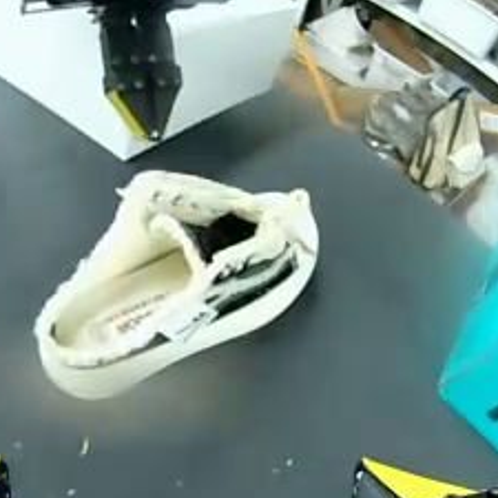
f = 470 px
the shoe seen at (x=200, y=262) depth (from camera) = 30.2 centimetres.
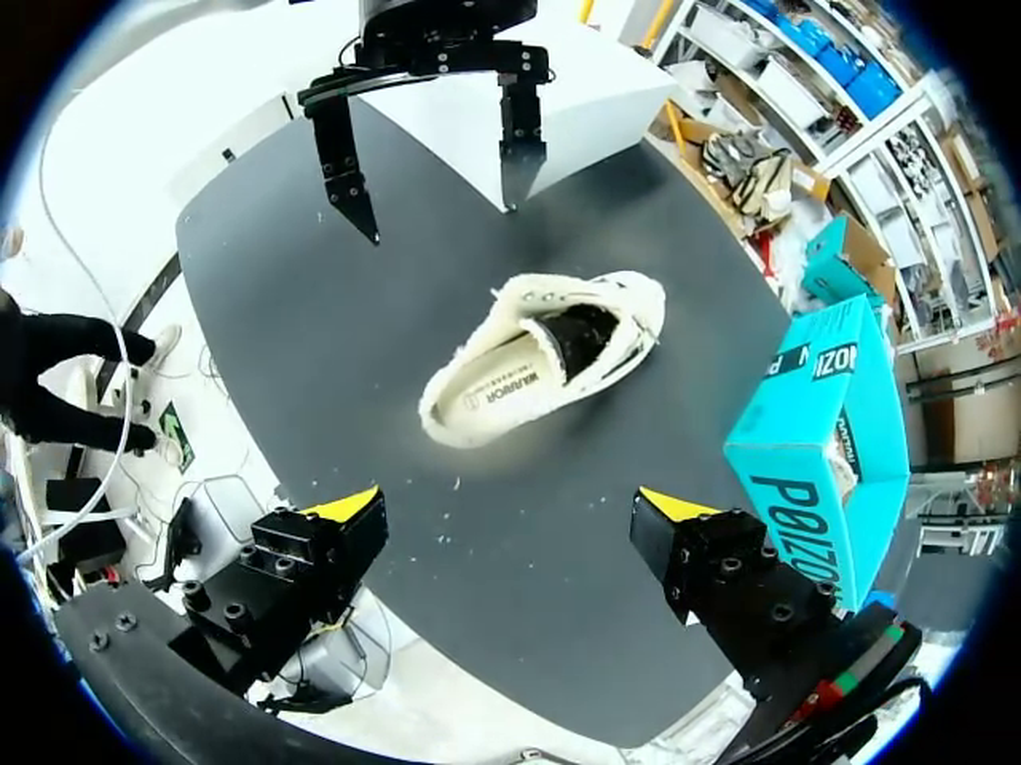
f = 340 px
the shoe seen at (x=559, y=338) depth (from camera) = 25.1 centimetres.
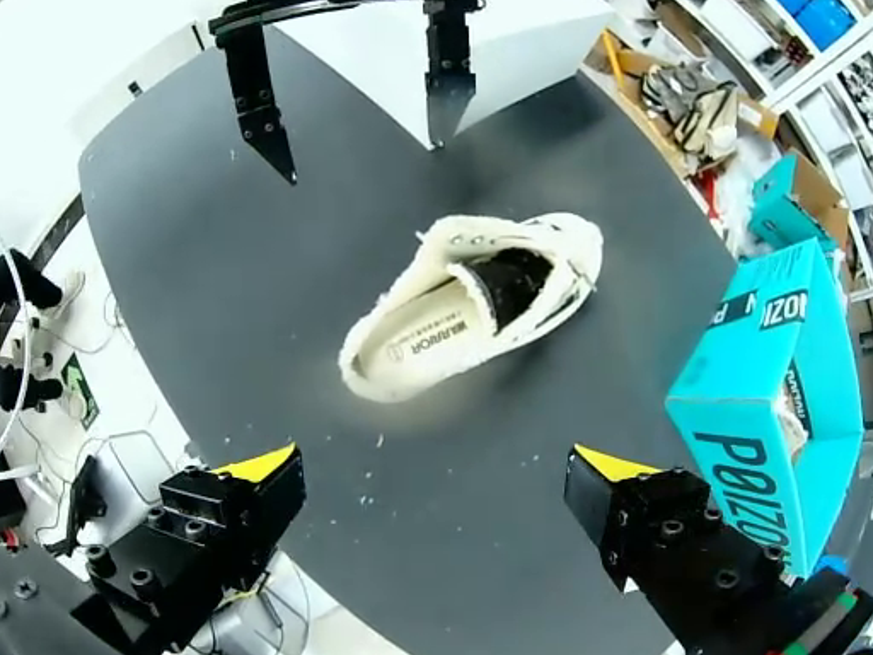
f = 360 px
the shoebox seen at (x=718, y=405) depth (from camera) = 26.7 centimetres.
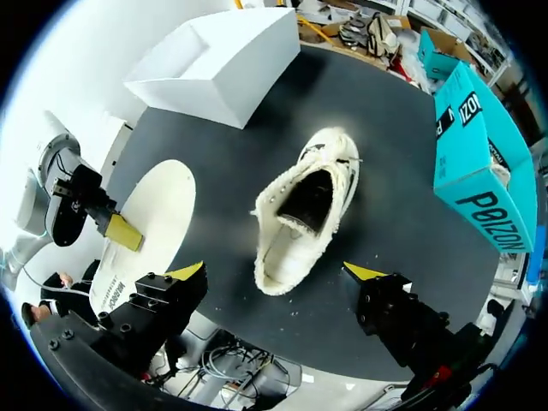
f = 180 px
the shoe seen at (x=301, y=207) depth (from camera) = 23.1 centimetres.
